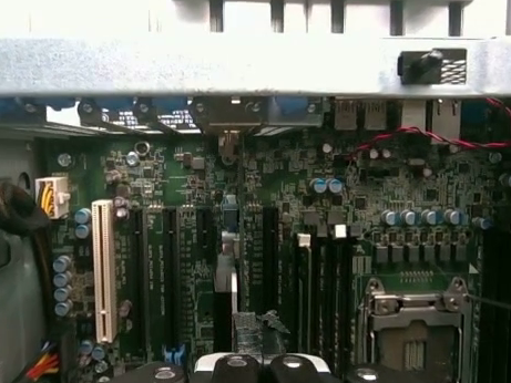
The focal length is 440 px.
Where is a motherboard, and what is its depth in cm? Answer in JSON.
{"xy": [337, 231], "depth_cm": 25.8}
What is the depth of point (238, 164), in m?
0.27
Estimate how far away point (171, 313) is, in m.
0.28
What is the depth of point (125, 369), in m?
0.28
